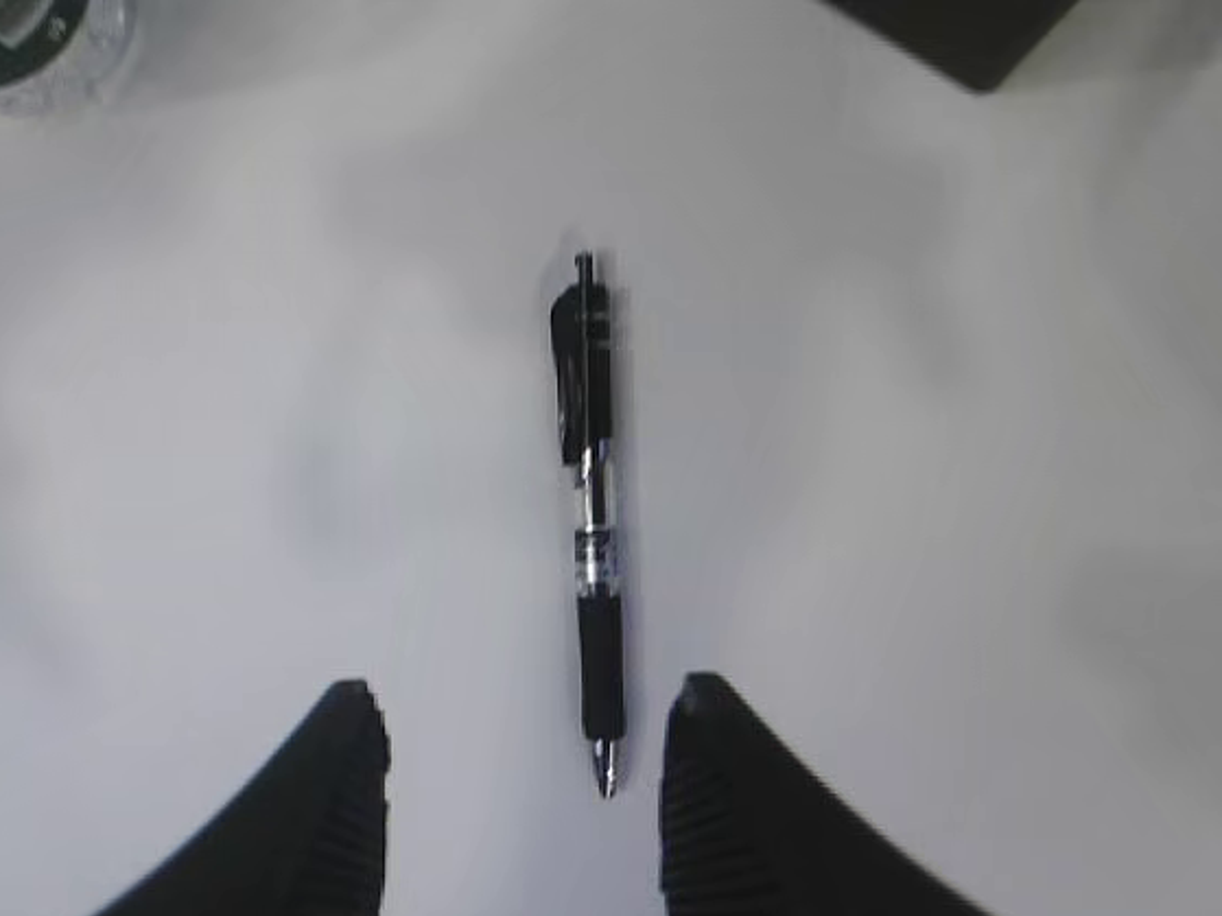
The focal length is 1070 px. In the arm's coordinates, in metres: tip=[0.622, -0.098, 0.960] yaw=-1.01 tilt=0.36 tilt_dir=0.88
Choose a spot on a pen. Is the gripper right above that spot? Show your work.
Pen: pixel (582, 307)
Spot straight below the gripper: (578, 522)
Error right in the image ~ 0.001 m
Error up in the image ~ 0.057 m
Image right, in the arm's axes = (cos(yaw), sin(yaw)) = (cos(-1.01), sin(-1.01)) = (0.532, -0.847)
Image up, in the arm's axes = (-sin(yaw), cos(yaw)) = (0.847, 0.532)
Move = error right * image right + error up * image up = 0.001 * (0.532, -0.847) + 0.057 * (0.847, 0.532) = (0.049, 0.029) m
Target = tip + move = (0.622, -0.098) + (0.049, 0.029) = (0.671, -0.069) m
Distance to move = sqrt(0.049**2 + 0.029**2) = 0.057 m
Lined up (within 0.02 m)? 0.057 >= 0.02, so no
